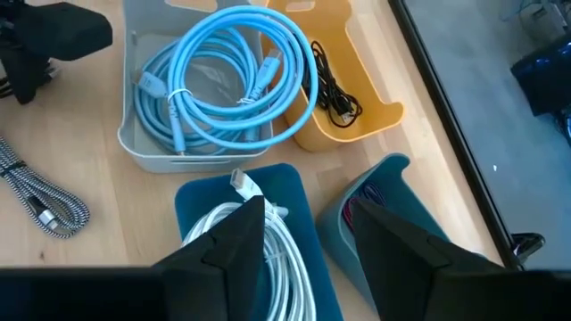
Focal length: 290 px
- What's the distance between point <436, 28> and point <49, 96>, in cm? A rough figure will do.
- 246 centimeters
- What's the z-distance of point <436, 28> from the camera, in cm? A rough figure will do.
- 213 centimeters
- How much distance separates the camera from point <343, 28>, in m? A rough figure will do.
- 0.42 meters
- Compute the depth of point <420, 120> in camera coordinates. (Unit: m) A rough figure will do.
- 0.50 meters
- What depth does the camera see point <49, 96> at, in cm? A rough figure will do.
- 30 centimeters
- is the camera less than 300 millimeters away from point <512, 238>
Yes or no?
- No
